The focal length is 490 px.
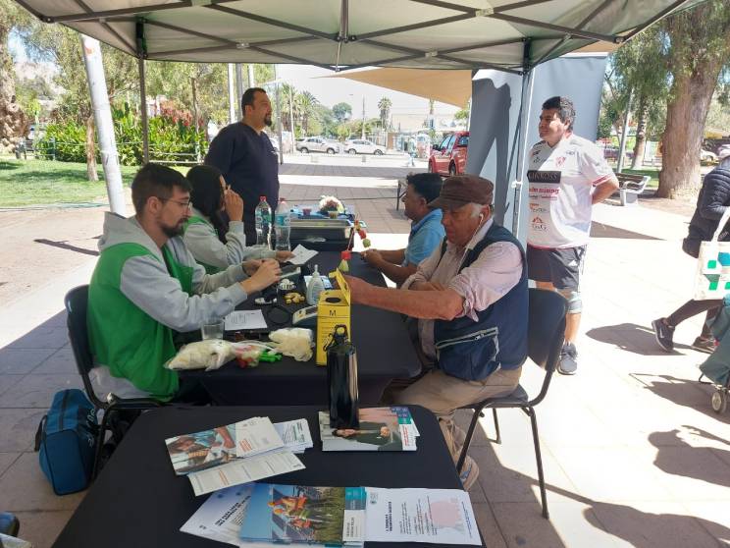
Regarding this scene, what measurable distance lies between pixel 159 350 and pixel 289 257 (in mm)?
1287

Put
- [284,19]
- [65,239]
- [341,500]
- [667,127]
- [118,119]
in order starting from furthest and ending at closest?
[118,119]
[667,127]
[65,239]
[284,19]
[341,500]

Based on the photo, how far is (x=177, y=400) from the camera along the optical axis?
7.24 feet

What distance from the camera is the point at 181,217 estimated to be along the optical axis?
2.17m

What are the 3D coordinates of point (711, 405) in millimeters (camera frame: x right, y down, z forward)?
(2301, 869, 3279)

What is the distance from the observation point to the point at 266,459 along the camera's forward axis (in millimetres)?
1285

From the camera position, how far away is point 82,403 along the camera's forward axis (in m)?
2.53

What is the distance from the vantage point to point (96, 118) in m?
5.34

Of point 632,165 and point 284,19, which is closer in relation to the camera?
point 284,19

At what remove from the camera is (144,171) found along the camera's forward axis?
2.10 metres

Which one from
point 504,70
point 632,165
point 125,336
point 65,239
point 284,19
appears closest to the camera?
point 125,336

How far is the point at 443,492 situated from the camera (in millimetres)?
1200

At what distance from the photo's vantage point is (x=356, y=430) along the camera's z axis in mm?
1440

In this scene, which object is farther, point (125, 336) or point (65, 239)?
point (65, 239)

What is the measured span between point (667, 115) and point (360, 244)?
10.6m

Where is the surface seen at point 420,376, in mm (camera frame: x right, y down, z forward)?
(278, 514, 2477)

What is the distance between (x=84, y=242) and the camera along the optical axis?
300 inches

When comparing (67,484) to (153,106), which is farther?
(153,106)

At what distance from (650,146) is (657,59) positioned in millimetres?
32264

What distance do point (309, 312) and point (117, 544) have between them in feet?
4.20

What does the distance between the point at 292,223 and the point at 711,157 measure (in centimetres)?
3758

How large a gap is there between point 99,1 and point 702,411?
4791 mm

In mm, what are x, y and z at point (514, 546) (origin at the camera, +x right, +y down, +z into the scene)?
(636, 1158, 2102)
